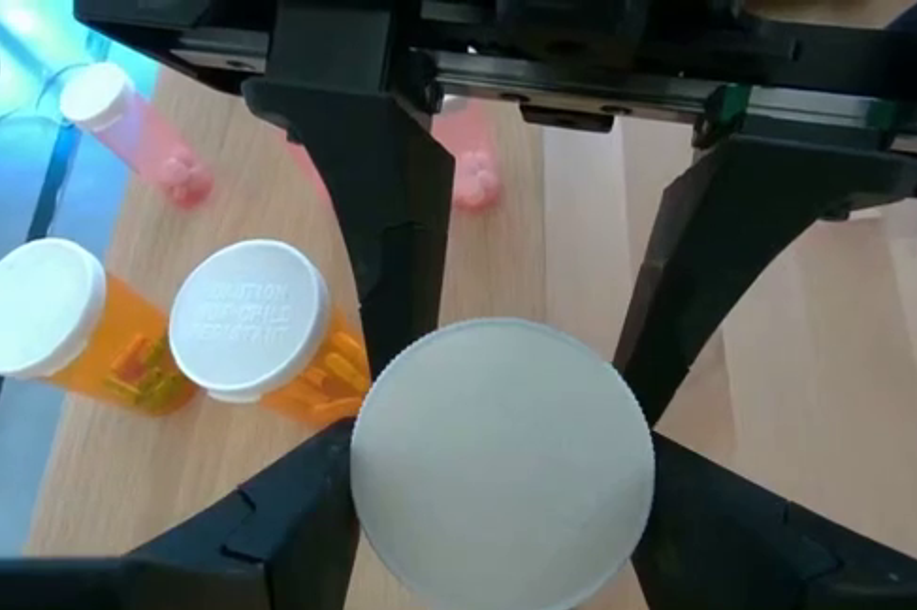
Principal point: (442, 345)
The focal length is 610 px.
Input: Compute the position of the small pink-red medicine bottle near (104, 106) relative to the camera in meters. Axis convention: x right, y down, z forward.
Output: [-0.129, -0.092, 0.231]
